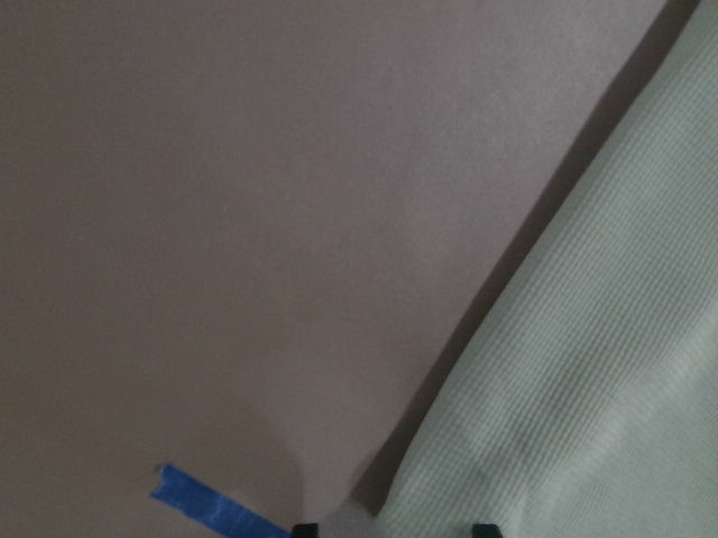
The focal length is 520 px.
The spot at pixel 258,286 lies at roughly fifteen centimetres from the camera.
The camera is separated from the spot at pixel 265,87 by fourteen centimetres.
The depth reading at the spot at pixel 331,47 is fifteen centimetres.
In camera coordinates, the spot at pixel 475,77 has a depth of sixteen centimetres.
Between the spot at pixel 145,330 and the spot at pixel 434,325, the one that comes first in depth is the spot at pixel 145,330.
